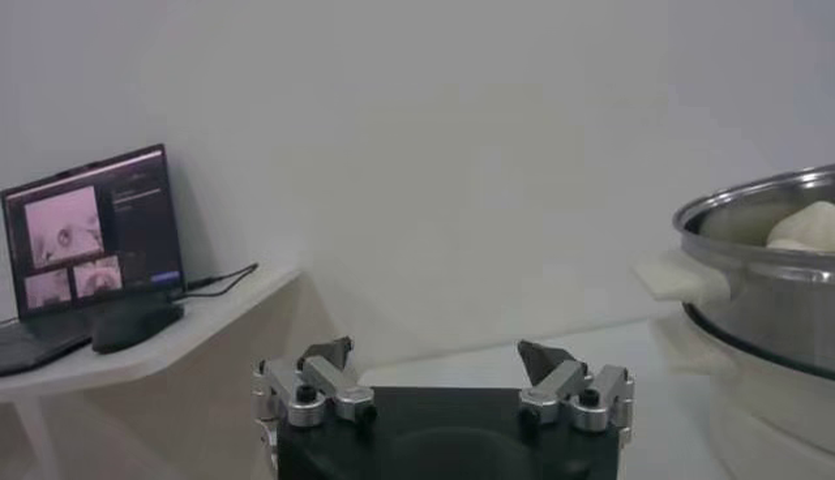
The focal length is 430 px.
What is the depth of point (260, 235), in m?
0.73
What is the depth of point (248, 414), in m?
0.81
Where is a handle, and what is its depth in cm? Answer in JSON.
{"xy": [676, 279], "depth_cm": 30.9}
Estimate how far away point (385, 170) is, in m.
0.68
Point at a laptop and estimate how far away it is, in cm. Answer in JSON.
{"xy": [91, 226], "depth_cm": 73.1}
